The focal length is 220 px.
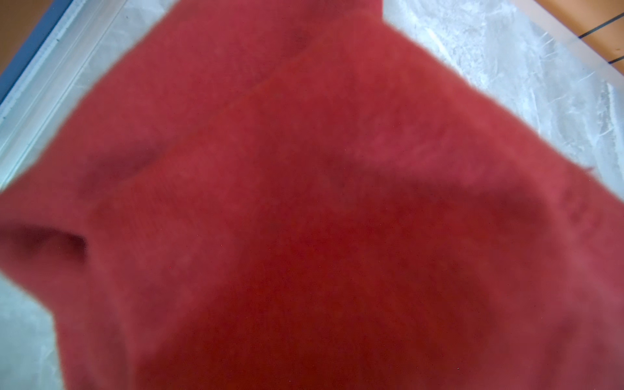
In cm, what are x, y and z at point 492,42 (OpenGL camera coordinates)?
(13.2, 9.7, -15.3)

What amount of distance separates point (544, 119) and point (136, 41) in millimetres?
266

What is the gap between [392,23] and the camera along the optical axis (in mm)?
142

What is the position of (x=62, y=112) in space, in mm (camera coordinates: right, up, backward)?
(-121, 37, -109)

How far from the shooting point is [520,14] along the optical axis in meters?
0.16

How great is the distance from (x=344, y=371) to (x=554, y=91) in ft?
0.75

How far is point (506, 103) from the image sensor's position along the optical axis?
0.501 feet

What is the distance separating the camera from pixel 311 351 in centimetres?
7.0

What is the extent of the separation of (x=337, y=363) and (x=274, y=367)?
2.1 centimetres

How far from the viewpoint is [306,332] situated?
0.07 metres

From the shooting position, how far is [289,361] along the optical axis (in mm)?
64

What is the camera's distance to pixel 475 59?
150 mm

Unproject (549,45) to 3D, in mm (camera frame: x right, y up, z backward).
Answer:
(180, 99, -160)

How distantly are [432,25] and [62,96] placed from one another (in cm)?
21.9

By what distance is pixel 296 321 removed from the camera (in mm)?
78

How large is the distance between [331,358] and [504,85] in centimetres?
19.7

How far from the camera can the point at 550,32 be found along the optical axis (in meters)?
0.16

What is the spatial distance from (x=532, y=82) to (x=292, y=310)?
217 mm
